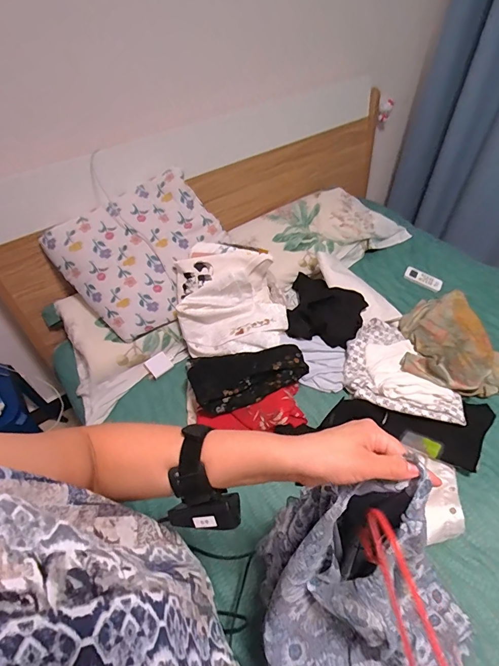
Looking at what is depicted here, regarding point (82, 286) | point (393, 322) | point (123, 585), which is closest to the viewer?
point (123, 585)

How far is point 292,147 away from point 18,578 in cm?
158.4

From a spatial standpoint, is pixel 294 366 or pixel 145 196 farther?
pixel 145 196

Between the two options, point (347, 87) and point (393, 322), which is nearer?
point (393, 322)

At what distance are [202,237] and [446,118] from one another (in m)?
1.450

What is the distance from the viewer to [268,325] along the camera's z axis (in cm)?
107.7

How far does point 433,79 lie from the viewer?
5.573ft

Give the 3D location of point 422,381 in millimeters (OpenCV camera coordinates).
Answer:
(448, 125, 946)

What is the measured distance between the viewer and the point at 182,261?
1.060 m

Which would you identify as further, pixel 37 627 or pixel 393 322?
pixel 393 322

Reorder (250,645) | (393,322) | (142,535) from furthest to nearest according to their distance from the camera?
1. (393,322)
2. (250,645)
3. (142,535)

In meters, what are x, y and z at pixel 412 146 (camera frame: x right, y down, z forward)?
(0.848, -0.973, 1.906)

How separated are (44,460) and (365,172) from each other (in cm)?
191.3

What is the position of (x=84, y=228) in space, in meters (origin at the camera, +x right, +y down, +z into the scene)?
(-0.473, -0.300, 1.050)

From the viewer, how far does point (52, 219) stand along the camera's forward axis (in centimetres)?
132.3

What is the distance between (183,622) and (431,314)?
3.709ft

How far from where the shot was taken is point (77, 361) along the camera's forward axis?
1.130m

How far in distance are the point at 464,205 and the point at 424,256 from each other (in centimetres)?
77.8

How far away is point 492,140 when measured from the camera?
1.670 meters

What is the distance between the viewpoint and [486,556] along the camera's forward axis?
74.6cm

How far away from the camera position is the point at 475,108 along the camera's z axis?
65.40 inches

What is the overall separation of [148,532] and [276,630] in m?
0.300

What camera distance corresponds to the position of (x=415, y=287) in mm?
1338
